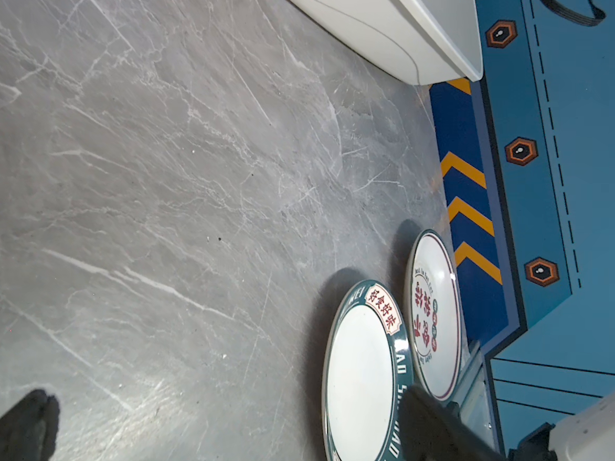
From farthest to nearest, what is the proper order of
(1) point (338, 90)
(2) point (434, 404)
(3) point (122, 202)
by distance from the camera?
(1) point (338, 90), (3) point (122, 202), (2) point (434, 404)

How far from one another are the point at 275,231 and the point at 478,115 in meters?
0.598

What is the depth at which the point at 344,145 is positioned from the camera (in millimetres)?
388

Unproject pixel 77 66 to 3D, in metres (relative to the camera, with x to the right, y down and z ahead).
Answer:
(-0.113, -0.076, 0.151)

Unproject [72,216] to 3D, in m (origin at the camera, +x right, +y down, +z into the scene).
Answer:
(-0.110, -0.006, 0.145)

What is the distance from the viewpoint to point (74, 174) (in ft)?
0.483

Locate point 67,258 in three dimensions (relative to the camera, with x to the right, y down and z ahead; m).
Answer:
(-0.110, 0.013, 0.143)

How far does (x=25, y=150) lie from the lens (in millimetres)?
130

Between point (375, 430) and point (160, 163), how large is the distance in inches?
12.66

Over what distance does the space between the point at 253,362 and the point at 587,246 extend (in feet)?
2.126

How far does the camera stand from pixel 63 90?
0.145 m

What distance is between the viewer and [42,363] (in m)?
0.132

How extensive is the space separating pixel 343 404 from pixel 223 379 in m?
0.152

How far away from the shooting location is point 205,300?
211 millimetres

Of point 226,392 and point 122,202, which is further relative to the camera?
point 226,392

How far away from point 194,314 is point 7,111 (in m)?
0.137

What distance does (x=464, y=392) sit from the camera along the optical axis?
66.1cm

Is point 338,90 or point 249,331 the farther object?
point 338,90

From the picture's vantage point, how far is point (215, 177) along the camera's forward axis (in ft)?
0.741

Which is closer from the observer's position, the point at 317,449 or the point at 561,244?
the point at 317,449

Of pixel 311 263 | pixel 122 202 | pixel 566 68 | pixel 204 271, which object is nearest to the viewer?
pixel 122 202

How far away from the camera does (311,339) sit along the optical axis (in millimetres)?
306

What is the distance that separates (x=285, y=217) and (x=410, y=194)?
1.002 ft
